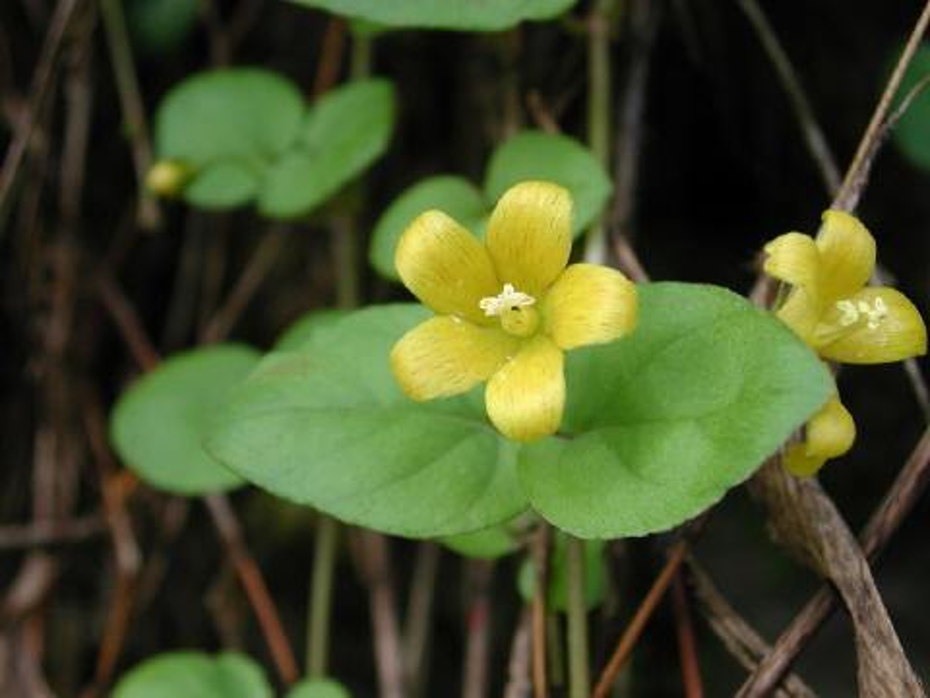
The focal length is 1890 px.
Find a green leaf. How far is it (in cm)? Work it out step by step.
Location: (367, 437)
Edges: (239, 390), (522, 495)
Span in pixels = sqrt((522 - 239)^2 + (495 - 390)^2) = 302 px
Physical span ≈ 2.3 cm
Distance from the camera = focal length * physical span / span in pixels = 1890 * 2.3 / 302 = 14.4 cm
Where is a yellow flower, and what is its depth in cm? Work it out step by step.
Location: (506, 309)
Edges: (489, 415), (553, 185)
Span in pixels = sqrt((553 - 489)^2 + (415 - 185)^2) = 239 px
Physical span ≈ 1.8 cm
Distance from the camera = focal length * physical span / span in pixels = 1890 * 1.8 / 239 = 14.2 cm
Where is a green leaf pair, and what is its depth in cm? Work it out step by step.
Location: (475, 475)
Edges: (208, 446), (824, 400)
Span in pixels = sqrt((824 - 208)^2 + (446 - 400)^2) = 618 px
Physical span ≈ 4.6 cm
Distance from the camera = focal length * physical span / span in pixels = 1890 * 4.6 / 618 = 14.1 cm
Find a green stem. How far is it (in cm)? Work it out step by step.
Location: (320, 598)
Edges: (314, 675), (328, 516)
Span in pixels = sqrt((328 - 314)^2 + (675 - 516)^2) = 160 px
Physical span ≈ 1.6 cm
Distance from the camera = focal length * physical span / span in pixels = 1890 * 1.6 / 160 = 18.9 cm
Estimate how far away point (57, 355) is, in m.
0.220
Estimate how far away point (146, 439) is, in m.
0.195
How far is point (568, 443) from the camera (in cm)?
14.4
